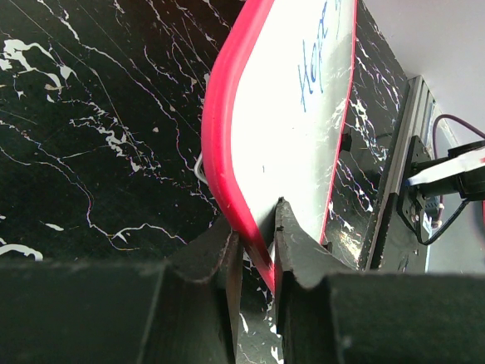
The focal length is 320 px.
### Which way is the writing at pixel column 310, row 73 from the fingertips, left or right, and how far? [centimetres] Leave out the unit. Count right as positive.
2.8

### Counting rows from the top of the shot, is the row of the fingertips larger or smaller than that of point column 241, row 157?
Larger.

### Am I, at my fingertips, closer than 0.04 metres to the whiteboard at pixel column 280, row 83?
No.

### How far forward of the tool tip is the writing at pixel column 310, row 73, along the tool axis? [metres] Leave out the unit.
0.071

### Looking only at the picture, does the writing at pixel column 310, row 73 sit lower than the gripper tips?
No.

